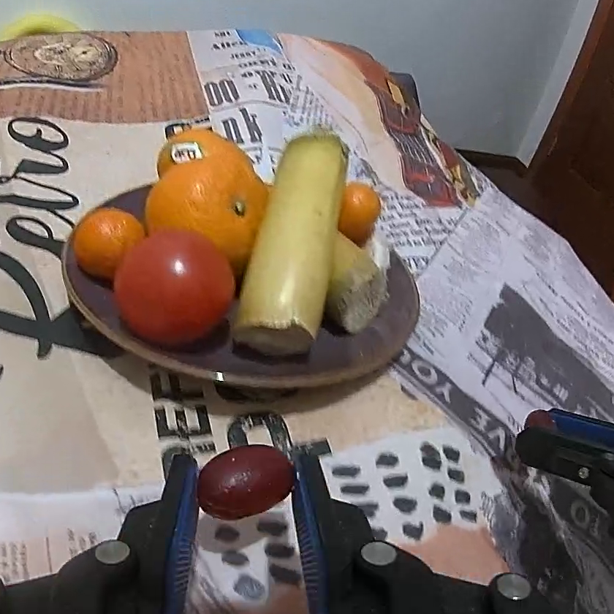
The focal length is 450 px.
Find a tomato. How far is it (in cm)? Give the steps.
Location: (172, 283)
Opposite edges: (123, 320), (223, 256)
Apparent size = √((223 - 123)² + (320 - 256)²) = 119 px
Actual size ≈ 4.9 cm
Depth = focal length · actual size / apparent size = 450 · 4.9 / 119 = 18.5 cm
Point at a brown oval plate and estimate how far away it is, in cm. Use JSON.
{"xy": [338, 355], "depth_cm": 20.0}
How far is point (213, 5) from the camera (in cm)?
97.1
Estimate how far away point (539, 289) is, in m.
0.290
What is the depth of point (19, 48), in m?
0.366
